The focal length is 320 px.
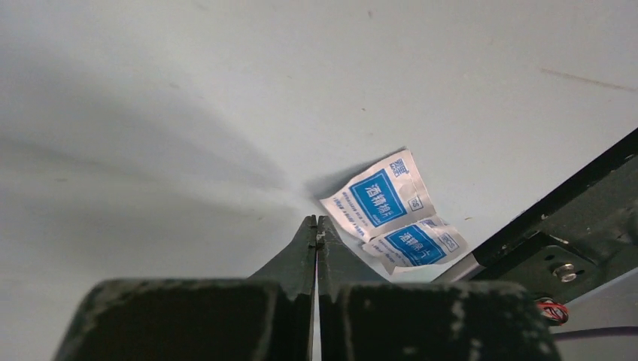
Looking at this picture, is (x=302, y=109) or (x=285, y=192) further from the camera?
(x=285, y=192)

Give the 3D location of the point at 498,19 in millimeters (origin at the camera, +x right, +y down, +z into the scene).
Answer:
(67, -61, 122)

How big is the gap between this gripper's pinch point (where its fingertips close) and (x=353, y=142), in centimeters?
4.0

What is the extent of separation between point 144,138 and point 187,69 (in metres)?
0.038

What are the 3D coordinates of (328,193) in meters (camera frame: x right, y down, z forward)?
(0.004, 0.007, 0.169)

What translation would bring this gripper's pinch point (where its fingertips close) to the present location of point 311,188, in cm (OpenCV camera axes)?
(-0.3, -1.5, 1.6)

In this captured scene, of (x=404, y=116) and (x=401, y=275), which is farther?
(x=401, y=275)

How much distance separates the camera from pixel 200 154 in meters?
0.146

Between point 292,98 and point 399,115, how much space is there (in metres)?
0.048

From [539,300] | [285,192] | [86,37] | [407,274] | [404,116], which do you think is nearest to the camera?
[86,37]

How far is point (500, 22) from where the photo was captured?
0.122 metres

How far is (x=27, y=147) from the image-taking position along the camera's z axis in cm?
13.4

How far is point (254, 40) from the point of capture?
0.117 metres

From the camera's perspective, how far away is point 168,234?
0.576 feet

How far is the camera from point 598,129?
0.161m

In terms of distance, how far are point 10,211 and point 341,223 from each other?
0.162 metres

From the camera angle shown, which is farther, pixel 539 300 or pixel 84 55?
pixel 539 300

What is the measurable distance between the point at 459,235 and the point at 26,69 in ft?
0.723

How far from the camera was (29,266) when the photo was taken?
0.180 meters

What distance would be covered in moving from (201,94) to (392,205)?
4.29 inches

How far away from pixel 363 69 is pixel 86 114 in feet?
0.367

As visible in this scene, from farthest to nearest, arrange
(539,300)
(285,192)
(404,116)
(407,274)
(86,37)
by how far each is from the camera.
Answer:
(539,300) → (407,274) → (285,192) → (404,116) → (86,37)

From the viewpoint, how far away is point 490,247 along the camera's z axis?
0.711ft

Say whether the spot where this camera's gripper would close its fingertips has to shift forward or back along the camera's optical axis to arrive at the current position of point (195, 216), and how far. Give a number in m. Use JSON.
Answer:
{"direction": "forward", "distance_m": 0.020}

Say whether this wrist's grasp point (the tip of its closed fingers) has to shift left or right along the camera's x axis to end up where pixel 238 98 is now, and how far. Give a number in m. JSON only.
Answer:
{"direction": "left", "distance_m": 0.032}

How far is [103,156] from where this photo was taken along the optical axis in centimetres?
14.1

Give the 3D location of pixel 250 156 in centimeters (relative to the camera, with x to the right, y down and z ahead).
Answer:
(-3.3, -1.1, 14.9)
